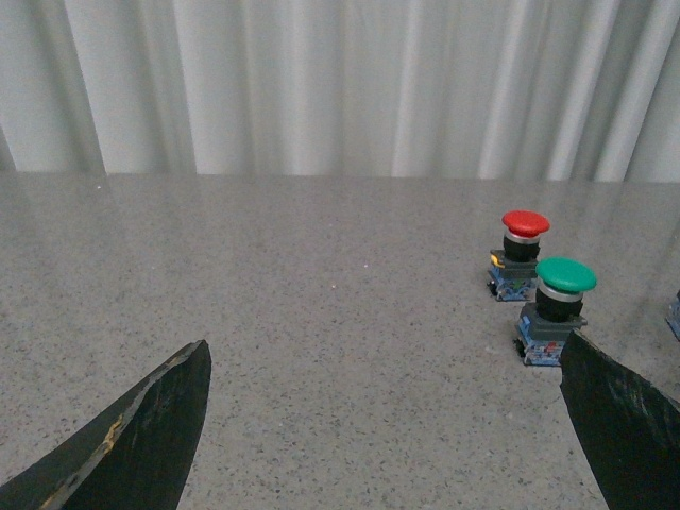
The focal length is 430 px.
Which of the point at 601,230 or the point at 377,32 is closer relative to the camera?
the point at 601,230

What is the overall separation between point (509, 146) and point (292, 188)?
1.136 feet

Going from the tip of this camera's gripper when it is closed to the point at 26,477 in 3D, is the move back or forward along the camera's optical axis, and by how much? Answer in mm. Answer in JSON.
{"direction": "back", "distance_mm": 41}

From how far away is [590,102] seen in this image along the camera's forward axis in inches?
24.76

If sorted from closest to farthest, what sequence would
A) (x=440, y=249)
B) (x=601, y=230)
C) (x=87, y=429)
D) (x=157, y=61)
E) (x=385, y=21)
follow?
(x=87, y=429) < (x=440, y=249) < (x=601, y=230) < (x=385, y=21) < (x=157, y=61)

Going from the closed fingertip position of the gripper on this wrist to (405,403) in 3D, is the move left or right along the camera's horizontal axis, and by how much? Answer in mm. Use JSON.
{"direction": "right", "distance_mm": 33}

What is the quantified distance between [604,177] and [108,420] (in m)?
0.793

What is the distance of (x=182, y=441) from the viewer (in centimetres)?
8.4

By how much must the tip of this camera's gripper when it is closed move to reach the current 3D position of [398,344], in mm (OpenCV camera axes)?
(36, 46, 226)

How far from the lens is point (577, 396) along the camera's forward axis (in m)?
0.093

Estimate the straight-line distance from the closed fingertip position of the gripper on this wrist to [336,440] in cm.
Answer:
17.3

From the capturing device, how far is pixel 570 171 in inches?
26.94

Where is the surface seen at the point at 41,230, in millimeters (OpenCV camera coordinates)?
(-358, -38, 506)

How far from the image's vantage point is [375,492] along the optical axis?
222 millimetres

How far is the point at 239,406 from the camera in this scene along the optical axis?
27.2 centimetres

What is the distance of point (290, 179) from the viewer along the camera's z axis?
0.689 m

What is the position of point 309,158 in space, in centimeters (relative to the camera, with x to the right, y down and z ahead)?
(-4.7, -16.1, 66.7)

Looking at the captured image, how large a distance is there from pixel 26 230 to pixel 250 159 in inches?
12.66

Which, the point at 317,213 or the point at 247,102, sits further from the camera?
the point at 247,102

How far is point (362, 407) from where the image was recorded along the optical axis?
27.2 centimetres

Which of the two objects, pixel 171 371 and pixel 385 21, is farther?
pixel 385 21

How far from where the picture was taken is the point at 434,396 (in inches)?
11.07

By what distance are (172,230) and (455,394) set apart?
1.247ft

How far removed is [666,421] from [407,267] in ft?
1.194

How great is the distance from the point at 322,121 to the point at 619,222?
0.432 metres

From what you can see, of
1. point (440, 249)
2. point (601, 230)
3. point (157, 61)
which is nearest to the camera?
point (440, 249)

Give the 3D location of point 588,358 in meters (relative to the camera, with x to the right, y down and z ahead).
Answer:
(0.053, 0.021, 0.089)
